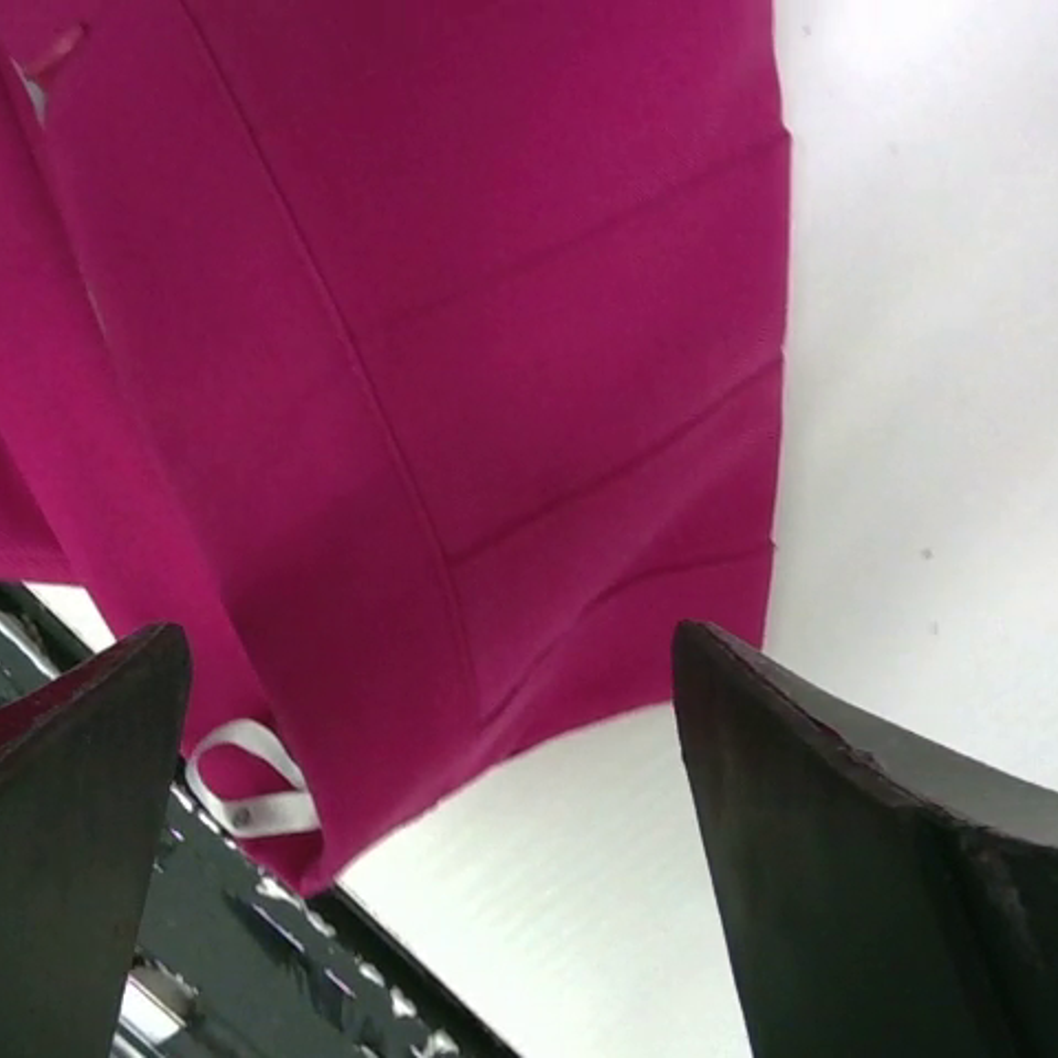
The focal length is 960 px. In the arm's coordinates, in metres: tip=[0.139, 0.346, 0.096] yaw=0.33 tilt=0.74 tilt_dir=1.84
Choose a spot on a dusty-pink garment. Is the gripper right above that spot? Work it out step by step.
Dusty-pink garment: at (54, 232)
Going straight down, the gripper lands at: (420, 609)
Offset right in the image ≈ -0.072 m
Offset up in the image ≈ 0.070 m
Image right, in the arm's axes = (cos(yaw), sin(yaw)) = (cos(0.33), sin(0.33)) = (0.946, 0.324)
Image up, in the arm's axes = (-sin(yaw), cos(yaw)) = (-0.324, 0.946)
Move = offset right × image right + offset up × image up = -0.072 × (0.946, 0.324) + 0.070 × (-0.324, 0.946) = (-0.091, 0.043) m
New position = tip + move = (0.139, 0.346) + (-0.091, 0.043) = (0.048, 0.389) m
Length of the move = √((-0.091)² + 0.043²) = 0.101 m
Lined up (within 0.02 m)? 0.101 ≥ 0.02, so no
